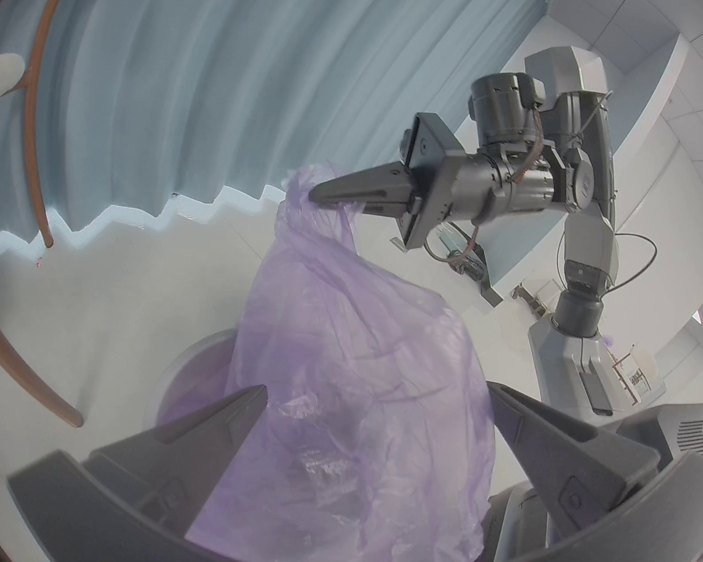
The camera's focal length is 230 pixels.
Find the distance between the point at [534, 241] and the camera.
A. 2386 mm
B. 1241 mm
B
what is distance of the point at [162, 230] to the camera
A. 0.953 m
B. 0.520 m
B
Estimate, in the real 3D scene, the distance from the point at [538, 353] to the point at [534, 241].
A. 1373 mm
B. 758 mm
A
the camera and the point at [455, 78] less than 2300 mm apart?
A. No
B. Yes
B
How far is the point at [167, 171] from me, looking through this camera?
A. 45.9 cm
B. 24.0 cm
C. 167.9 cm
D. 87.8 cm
A
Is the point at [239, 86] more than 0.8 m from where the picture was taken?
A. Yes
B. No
B
